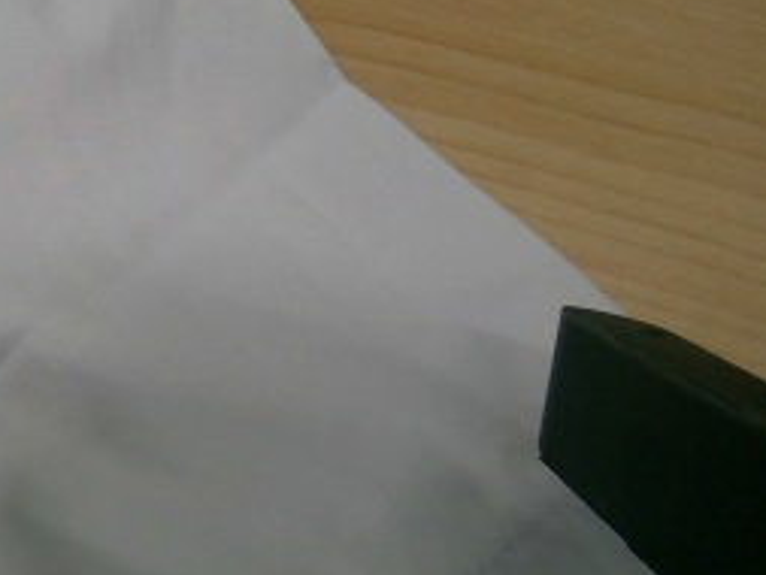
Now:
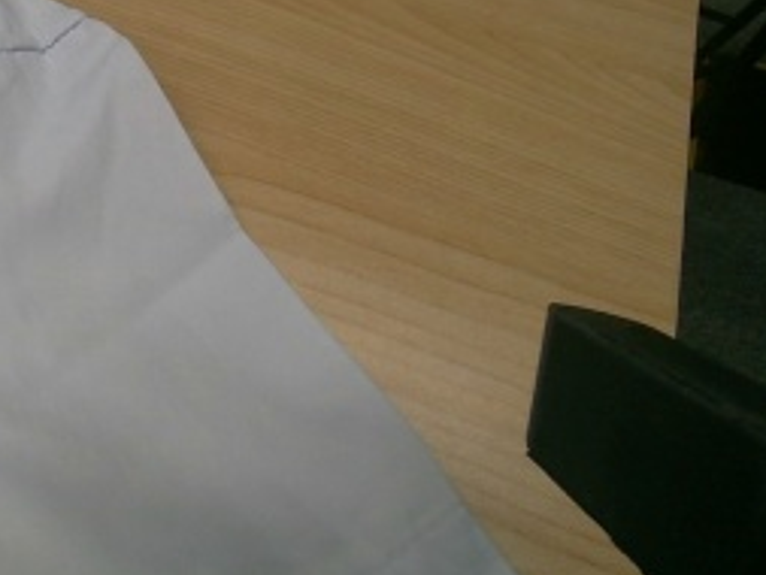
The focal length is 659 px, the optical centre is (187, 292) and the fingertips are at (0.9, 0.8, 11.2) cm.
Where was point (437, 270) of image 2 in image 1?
[594, 115]
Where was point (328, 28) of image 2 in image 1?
out of view
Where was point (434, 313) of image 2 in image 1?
[600, 164]
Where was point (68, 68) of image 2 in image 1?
out of view
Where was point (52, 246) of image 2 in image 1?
[111, 107]
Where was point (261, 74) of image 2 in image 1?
out of view
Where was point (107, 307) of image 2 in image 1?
[188, 176]
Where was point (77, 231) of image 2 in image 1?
[139, 88]
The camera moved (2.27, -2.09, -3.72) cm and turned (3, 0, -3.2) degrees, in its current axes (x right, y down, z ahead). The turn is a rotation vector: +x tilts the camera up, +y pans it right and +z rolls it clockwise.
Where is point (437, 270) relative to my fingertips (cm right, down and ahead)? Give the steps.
Match in image 1: (594, 115)
Lens distortion: small
With the camera's turn undone = (594, 115) rotated by (-3, 0, 3.2) degrees = (597, 174)
Shift in x = 597 − 437 = 160 px
Pixels from centre = 597 − 187 = 410 px
Depth = (focal length × move right − pixels from centre × move ahead) / shift = (659 × 2.27 − 410 × (-3.72)) / 160 = (1495.93 − (-1525.2)) / 160 = 3021.13 / 160 = 18.9 cm
Right of the camera = (x − centre x) × depth / focal length = (437 − 187) × 18.9 / 659 = 7.2 cm
Down from the camera = (y − centre y) × depth / focal length = (270 − 292) × 18.9 / 659 = -0.6 cm
Offset = (right, down, depth) − fingertips = (7.2, -0.6, 18.9) − (0.9, 0.8, 11.2) = (6.3, -1.4, 7.7) cm
Between the fingers? no
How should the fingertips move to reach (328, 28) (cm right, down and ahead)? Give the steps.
Match in image 1: out of view, so can't triangulate
Depth by eye ≈ 24.0 cm
Right of the camera = (x − centre x) × depth / focal length = (328 − 187) × 24.0 / 659 = 5.1 cm
Down from the camera = (y − centre y) × depth / focal length = (28 − 292) × 24.0 / 659 = -9.6 cm
Offset = (right, down, depth) − fingertips = (5.1, -9.6, 24.0) − (0.9, 0.8, 11.2) = (4.2, -10.4, 12.8) cm
Between the fingers? no
